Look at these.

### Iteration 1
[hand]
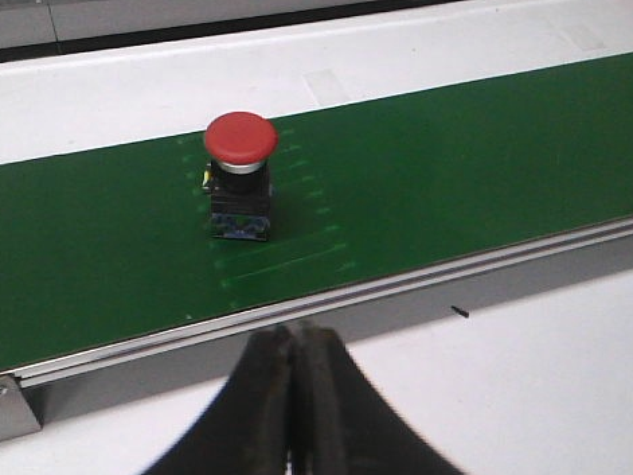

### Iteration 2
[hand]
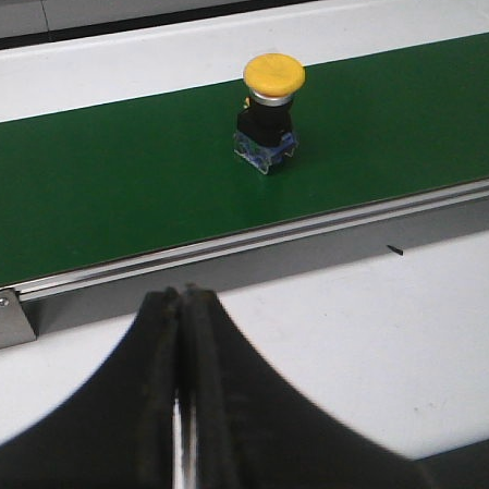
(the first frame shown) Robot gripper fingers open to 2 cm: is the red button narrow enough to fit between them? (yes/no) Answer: No
